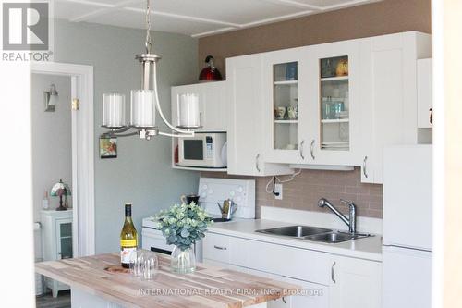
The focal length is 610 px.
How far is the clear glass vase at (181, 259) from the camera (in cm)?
331.8
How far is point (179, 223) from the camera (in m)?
3.258
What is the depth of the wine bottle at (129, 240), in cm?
341.8
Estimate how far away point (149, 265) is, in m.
3.234
